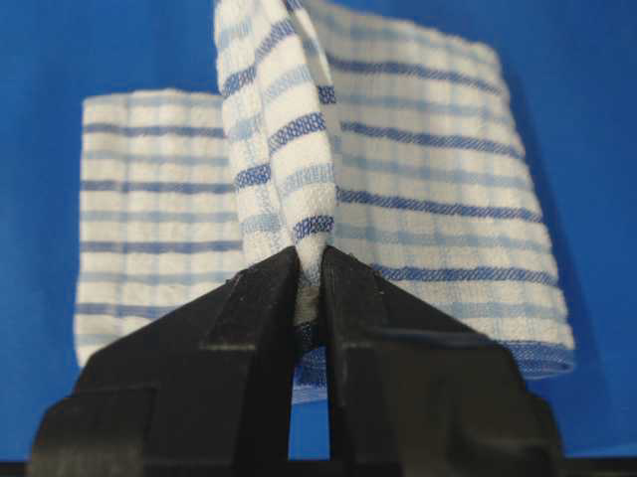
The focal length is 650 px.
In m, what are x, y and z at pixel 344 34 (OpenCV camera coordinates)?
(0.013, -0.094, 0.285)

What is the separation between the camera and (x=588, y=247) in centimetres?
27.0

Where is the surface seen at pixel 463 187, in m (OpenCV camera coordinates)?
(0.060, -0.025, 0.261)

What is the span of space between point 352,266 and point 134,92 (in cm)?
18.5

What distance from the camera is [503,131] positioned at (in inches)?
10.80

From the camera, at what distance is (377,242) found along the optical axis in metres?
0.250

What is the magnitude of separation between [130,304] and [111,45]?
0.449 feet

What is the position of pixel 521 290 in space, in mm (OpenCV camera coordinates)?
(78, 16, 243)

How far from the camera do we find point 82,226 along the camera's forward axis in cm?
26.1

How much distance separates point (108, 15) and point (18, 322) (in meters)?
0.159

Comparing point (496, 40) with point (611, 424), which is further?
point (496, 40)

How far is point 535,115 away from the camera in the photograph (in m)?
0.298

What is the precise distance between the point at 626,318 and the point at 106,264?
20.7 cm

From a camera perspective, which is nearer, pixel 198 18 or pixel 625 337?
pixel 625 337

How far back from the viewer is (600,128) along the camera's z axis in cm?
29.5

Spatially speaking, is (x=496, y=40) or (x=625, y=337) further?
(x=496, y=40)

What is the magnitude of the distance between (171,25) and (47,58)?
61 mm

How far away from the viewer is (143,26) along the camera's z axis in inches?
12.43

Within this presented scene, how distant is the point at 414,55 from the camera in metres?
0.286

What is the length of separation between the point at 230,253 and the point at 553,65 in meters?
0.182

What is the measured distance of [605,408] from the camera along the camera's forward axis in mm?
241
